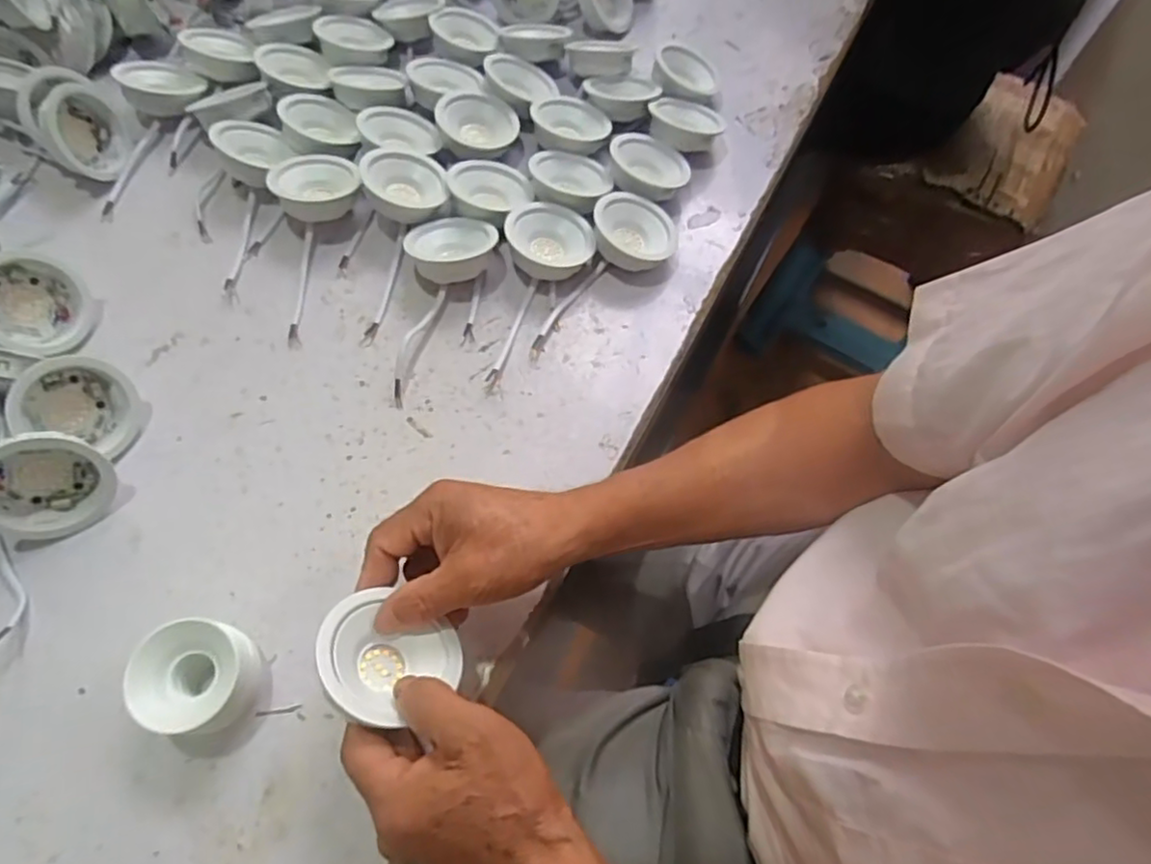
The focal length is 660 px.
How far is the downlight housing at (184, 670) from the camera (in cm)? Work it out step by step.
Endpoints: (123, 675), (264, 674)
True span ≈ 7.9 cm
Span in pixels = √((264 − 123)² + (675 − 674)²) = 141 px
Distance from the camera = focal length × true span / span in pixels = 660 × 7.9 / 141 = 37.0 cm
